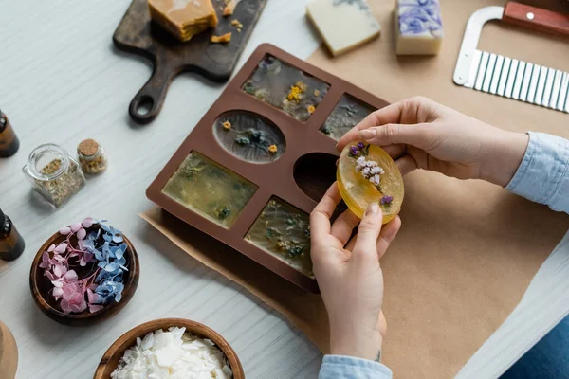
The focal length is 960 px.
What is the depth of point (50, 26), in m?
1.12
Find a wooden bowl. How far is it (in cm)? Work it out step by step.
Position in the image: (85, 315)
Opposite edges: (31, 291), (137, 283)
Apparent span = sqrt((137 - 31)^2 + (291 - 283)^2) = 106 px
True span ≈ 10.5 cm
Distance from the camera = focal length * true span / apparent span = 960 * 10.5 / 106 = 95.1 cm
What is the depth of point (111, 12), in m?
1.13
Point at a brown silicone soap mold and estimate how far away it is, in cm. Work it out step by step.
Position in the image: (264, 160)
Opposite edges: (222, 240), (313, 67)
Apparent span = sqrt((313 - 222)^2 + (240 - 67)^2) = 195 px
True span ≈ 20.8 cm
Distance from the camera = focal length * true span / apparent span = 960 * 20.8 / 195 = 102.4 cm
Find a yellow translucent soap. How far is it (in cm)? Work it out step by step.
Position in the image: (370, 180)
Opposite edges: (345, 147), (395, 215)
Apparent span = sqrt((395 - 345)^2 + (215 - 147)^2) = 84 px
True span ≈ 8.5 cm
Distance from the camera = focal length * true span / apparent span = 960 * 8.5 / 84 = 97.1 cm
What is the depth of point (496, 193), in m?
1.04
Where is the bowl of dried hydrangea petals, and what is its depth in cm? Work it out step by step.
Position in the image: (84, 273)
Opposite edges: (38, 306), (129, 241)
Apparent span = sqrt((129 - 38)^2 + (306 - 241)^2) = 112 px
True span ≈ 11.1 cm
Distance from the camera = focal length * true span / apparent span = 960 * 11.1 / 112 = 95.1 cm
